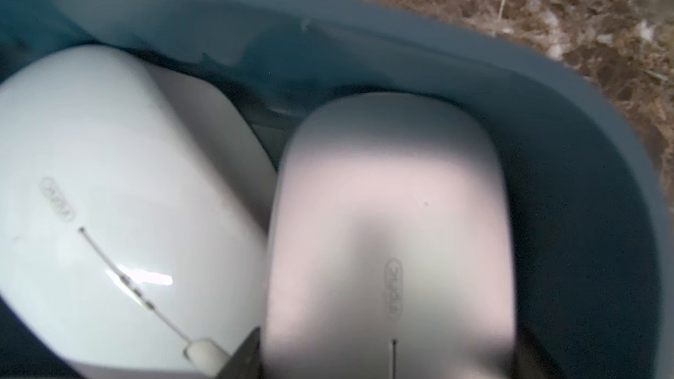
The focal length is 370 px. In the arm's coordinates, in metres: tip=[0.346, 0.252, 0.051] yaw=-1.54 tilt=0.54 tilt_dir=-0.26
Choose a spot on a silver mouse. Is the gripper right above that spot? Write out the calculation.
Silver mouse: pixel (388, 330)
Spot straight below the gripper: (385, 349)
Gap right in the image ≈ -0.002 m
Gap up in the image ≈ 0.011 m
Image right, in the arm's axes = (cos(yaw), sin(yaw)) = (cos(-1.54), sin(-1.54)) = (0.031, -1.000)
Image up, in the arm's axes = (-sin(yaw), cos(yaw)) = (1.000, 0.031)
Move = gap right × image right + gap up × image up = -0.002 × (0.031, -1.000) + 0.011 × (1.000, 0.031) = (0.011, 0.002) m
Target = tip + move = (0.346, 0.252) + (0.011, 0.002) = (0.357, 0.254) m
Distance to move = √(0.011² + 0.002²) = 0.011 m
Lined up (within 0.02 m)? 0.011 < 0.02, so yes
